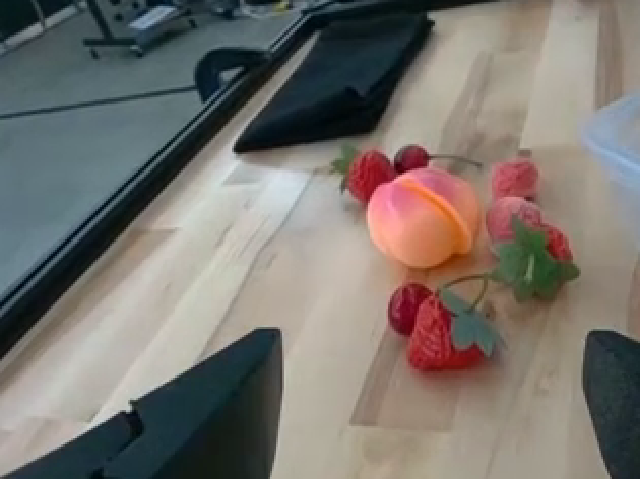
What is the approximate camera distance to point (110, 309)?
412 mm

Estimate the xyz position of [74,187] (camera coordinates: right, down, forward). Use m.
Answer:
(-0.998, -0.211, 2.779)

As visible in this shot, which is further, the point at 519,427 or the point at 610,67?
the point at 610,67

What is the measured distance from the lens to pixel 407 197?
33.3cm

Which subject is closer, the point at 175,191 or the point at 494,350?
the point at 494,350

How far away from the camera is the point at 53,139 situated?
10.906ft

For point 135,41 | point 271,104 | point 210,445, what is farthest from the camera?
point 135,41

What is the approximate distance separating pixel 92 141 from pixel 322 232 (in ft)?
9.707

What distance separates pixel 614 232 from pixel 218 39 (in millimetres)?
3848

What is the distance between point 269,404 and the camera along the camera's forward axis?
0.095 m

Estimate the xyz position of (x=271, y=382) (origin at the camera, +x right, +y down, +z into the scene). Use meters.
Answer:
(-0.007, 0.021, 0.096)

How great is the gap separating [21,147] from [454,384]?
3473 mm

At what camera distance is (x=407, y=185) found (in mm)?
339

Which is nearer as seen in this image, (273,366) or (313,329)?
(273,366)

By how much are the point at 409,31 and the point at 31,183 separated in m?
2.684

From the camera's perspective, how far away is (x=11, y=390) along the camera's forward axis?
14.71 inches

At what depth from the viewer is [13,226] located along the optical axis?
105.23 inches

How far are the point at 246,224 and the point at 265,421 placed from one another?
359 mm

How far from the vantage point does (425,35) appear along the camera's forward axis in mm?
651

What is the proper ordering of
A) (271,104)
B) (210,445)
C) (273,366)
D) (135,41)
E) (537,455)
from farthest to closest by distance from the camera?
(135,41), (271,104), (537,455), (273,366), (210,445)

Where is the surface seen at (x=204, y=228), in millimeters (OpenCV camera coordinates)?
(-79, -8, 463)

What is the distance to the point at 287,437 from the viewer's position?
28.5cm

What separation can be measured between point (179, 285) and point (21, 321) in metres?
0.100
